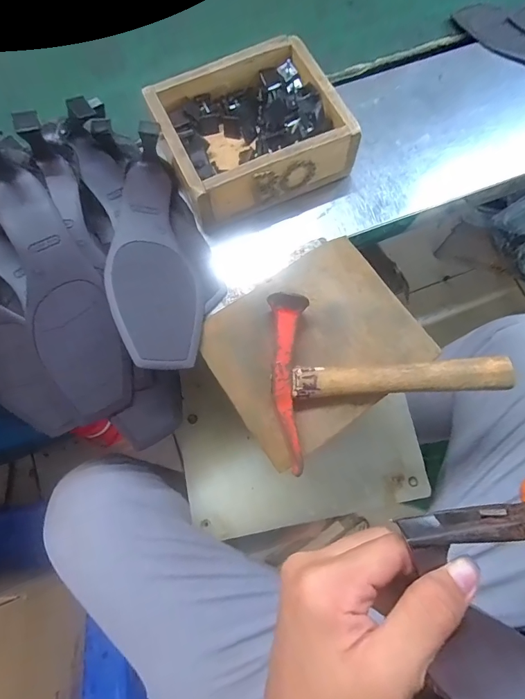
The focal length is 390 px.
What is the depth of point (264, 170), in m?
0.394
